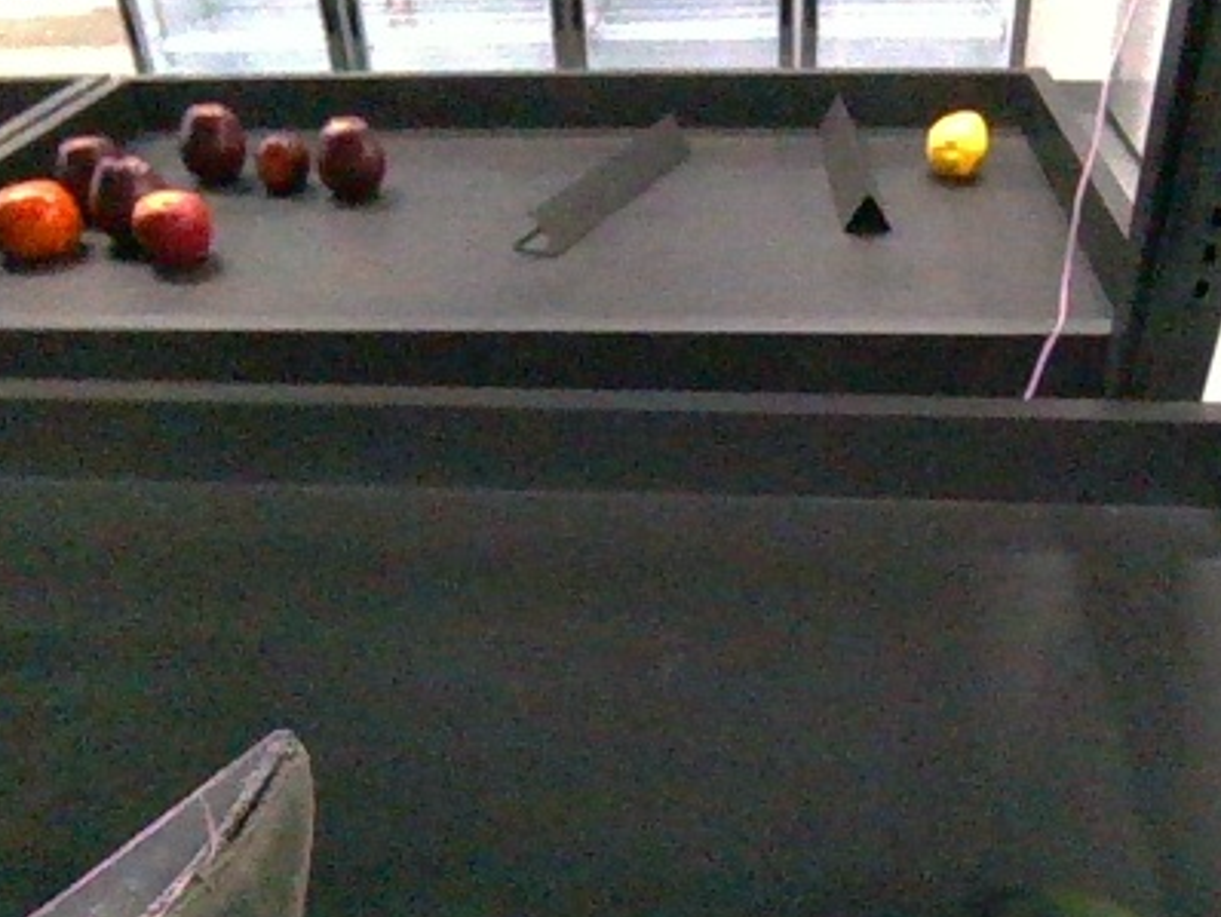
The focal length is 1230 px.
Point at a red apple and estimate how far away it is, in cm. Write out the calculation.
Pixel: (170, 222)
Edge pixels: (133, 230), (213, 230)
Apparent size = 213 − 133 = 80 px
Real size ≈ 7.5 cm
Depth = focal length × real size ÷ apparent size = 1230 × 7.5 ÷ 80 = 115.3 cm
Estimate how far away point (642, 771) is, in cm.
64.1
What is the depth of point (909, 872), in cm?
58.1
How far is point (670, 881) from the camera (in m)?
0.581
